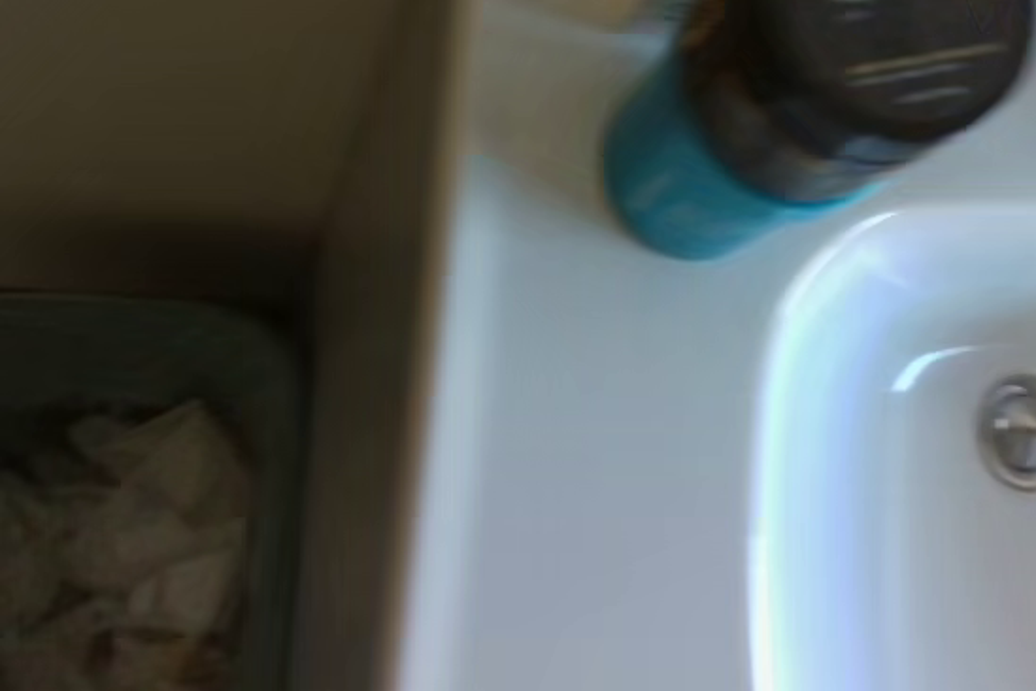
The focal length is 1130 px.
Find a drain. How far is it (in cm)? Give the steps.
Location: (1025, 423)
Endpoints: (1025, 376), (1025, 489)
Apparent size = 489 - 376 = 113 px
Physical size ≈ 5.1 cm
Depth = focal length · physical size / apparent size = 1130 · 5.1 / 113 = 51.0 cm
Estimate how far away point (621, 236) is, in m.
0.322
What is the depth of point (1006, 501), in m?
0.500
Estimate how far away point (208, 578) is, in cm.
84.9
